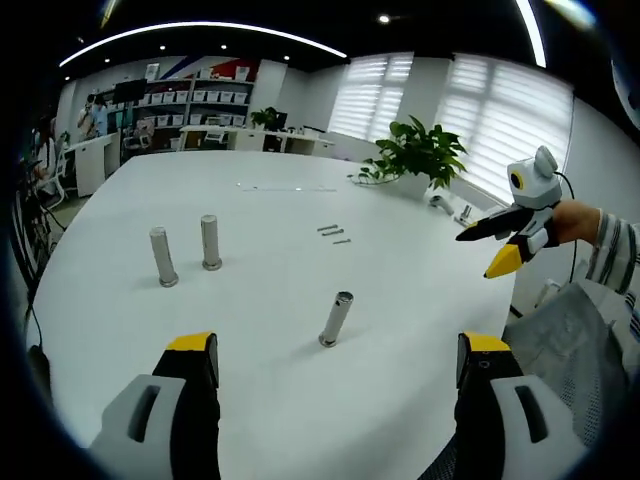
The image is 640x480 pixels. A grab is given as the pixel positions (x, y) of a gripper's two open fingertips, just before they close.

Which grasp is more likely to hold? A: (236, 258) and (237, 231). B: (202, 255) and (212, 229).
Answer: B

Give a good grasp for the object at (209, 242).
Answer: [[197, 238], [223, 244]]

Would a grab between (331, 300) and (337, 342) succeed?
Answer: Yes

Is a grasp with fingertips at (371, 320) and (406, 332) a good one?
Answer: No

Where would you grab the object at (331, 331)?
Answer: [[317, 309], [354, 327]]

